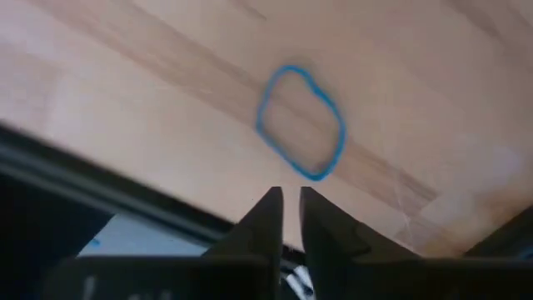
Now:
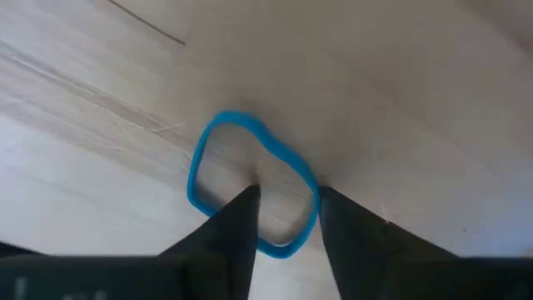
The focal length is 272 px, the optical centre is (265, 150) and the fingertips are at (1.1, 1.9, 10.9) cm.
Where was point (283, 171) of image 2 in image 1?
[320, 110]
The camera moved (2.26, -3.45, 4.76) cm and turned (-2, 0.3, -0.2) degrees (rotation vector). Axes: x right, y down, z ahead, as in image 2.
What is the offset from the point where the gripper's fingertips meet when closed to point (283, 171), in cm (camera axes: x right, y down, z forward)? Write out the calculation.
In image 1: (320, 110)
Lens distortion: small
With the camera's turn undone = (320, 110) rotated by (2, -0.3, 0.2) degrees = (319, 100)
Shift in y = 100 − 171 = -71 px
Pixels from centre = 100 − 150 = -50 px
Depth = (focal length × move down − pixels from centre × move ahead) ÷ shift = (272 × (-3.45) − (-50) × 4.76) ÷ (-71) = (-938.4 − (-238)) ÷ (-71) = -700.4 ÷ (-71) = 9.9 cm
Right of the camera = (x − centre x) × depth ÷ focal length = (283 − 265) × 9.9 ÷ 272 = 0.7 cm
Down from the camera = (y − centre y) × depth ÷ focal length = (171 − 150) × 9.9 ÷ 272 = 0.8 cm
Offset = (right, down, depth) − fingertips = (0.7, 0.8, 9.9) − (1.1, 1.9, 10.9) = (-0.4, -1.1, -1.0) cm
Between the fingers? maybe
